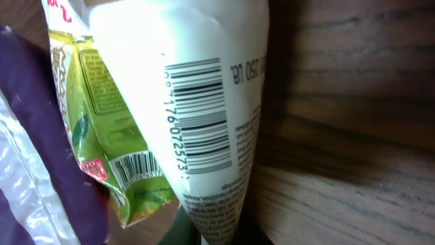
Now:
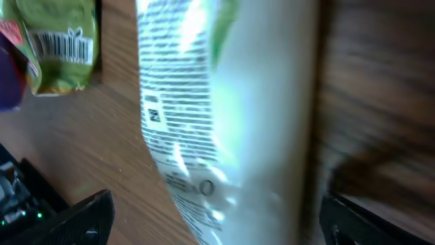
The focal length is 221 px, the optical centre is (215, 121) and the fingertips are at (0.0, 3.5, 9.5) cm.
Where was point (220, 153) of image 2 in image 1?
out of view
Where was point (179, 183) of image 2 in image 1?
out of view
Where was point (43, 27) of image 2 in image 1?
[124, 152]
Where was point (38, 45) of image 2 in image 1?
[121, 172]
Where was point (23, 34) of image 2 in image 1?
[106, 168]
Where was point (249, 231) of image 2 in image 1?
out of view
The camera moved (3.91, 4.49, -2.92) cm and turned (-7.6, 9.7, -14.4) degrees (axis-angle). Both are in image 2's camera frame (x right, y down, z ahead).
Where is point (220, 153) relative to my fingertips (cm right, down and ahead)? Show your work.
In image 1: out of view, so can't triangulate
Depth ≈ 6.8 cm
Right of the camera = (x - centre x) × depth / focal length = (220 - 215) × 6.8 / 221 = 0.2 cm
Down from the camera = (y - centre y) × depth / focal length = (153 - 121) × 6.8 / 221 = 1.0 cm
From the fingertips = (right, down, depth) - fingertips = (0.2, 1.0, 6.8) - (0.0, 3.5, 9.5) = (0.2, -2.5, -2.7) cm
If I closed now, would that point be between the fingertips? no
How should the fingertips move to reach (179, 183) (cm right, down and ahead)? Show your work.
In image 1: out of view, so can't triangulate
Depth ≈ 7.8 cm
Right of the camera = (x - centre x) × depth / focal length = (179 - 215) × 7.8 / 221 = -1.3 cm
Down from the camera = (y - centre y) × depth / focal length = (183 - 121) × 7.8 / 221 = 2.2 cm
From the fingertips = (right, down, depth) - fingertips = (-1.3, 2.2, 7.8) - (0.0, 3.5, 9.5) = (-1.3, -1.3, -1.7) cm
If I closed now, would that point be between the fingertips? no
